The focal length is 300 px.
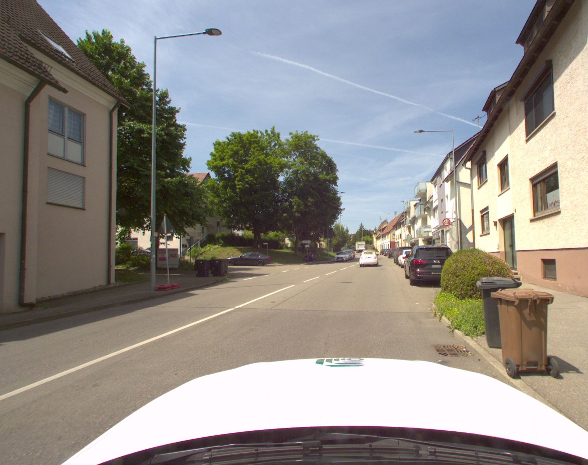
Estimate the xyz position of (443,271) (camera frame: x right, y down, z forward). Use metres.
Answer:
(3.73, 0.94, 6.90)

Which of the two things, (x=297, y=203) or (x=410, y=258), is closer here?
(x=410, y=258)

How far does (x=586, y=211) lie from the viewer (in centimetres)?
610

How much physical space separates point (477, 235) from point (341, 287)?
1046 cm

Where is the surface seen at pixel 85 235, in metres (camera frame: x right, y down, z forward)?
(-8.60, 0.17, 13.91)

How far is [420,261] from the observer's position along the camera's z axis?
36.9 ft

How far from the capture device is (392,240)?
7164cm

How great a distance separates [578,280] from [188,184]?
1846cm

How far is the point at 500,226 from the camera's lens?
12412 mm

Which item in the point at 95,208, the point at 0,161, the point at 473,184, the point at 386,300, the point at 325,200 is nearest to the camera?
the point at 386,300

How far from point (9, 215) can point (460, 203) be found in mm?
22947

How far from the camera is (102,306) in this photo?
29.1ft

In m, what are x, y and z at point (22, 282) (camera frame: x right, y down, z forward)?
(-7.84, 1.47, 9.93)

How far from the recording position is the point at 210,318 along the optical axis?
23.5 ft

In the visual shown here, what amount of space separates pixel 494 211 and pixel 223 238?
3503 centimetres

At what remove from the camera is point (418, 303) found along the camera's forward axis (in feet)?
25.8

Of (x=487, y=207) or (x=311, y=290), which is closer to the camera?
(x=311, y=290)

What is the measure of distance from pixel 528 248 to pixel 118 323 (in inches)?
485

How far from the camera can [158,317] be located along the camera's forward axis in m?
7.49

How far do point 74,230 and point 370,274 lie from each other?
14153mm

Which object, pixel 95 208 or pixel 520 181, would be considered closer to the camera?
pixel 520 181

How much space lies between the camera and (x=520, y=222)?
9980 millimetres

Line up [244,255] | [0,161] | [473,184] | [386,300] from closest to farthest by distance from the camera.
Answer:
[386,300] < [0,161] < [473,184] < [244,255]
